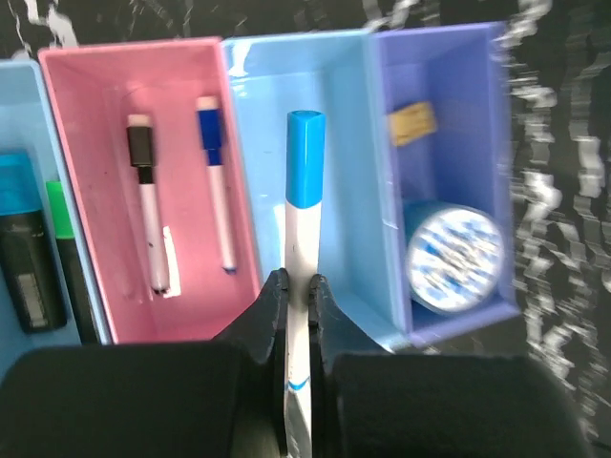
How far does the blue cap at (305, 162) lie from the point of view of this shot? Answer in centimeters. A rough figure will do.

12 centimeters

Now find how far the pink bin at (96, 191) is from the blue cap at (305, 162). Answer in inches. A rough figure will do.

5 inches

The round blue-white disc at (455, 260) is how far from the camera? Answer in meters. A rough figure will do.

0.21 meters

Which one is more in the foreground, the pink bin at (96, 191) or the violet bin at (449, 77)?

the pink bin

